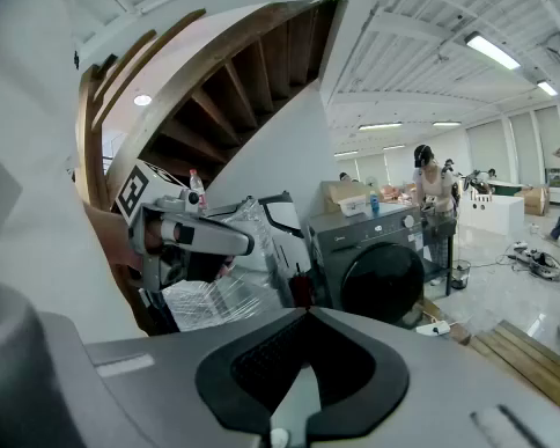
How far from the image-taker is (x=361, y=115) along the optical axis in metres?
3.485

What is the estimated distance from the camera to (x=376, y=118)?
11.973 ft

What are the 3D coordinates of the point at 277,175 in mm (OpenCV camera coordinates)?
(-44, -610, 2167)

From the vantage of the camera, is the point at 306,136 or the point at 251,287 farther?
the point at 306,136

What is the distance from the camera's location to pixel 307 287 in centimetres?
139.6

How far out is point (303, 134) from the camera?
6.845 ft

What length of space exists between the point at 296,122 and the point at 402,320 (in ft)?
7.691

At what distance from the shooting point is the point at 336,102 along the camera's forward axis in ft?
8.301

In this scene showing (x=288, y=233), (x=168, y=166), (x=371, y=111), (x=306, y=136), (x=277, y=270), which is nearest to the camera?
(x=277, y=270)

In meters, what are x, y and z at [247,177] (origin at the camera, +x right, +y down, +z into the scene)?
(-0.419, -0.575, 2.166)

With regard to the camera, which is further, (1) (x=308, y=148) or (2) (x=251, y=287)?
(1) (x=308, y=148)

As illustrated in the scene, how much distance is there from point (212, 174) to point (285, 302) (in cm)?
179.1

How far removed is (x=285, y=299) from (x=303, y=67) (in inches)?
87.95

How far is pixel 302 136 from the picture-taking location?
2088 mm

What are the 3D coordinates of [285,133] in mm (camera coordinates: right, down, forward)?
(41, -1140, 2078)

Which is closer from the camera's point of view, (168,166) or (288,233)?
(168,166)

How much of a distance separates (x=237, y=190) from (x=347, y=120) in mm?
3491

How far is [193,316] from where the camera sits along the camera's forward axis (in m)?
0.876

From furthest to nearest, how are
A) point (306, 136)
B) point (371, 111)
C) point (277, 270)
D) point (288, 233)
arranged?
point (371, 111), point (306, 136), point (288, 233), point (277, 270)

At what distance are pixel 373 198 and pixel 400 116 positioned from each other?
14.407 ft

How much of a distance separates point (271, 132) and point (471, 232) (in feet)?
12.759

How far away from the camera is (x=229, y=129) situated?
1.658m

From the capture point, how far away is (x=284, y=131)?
6.795 feet
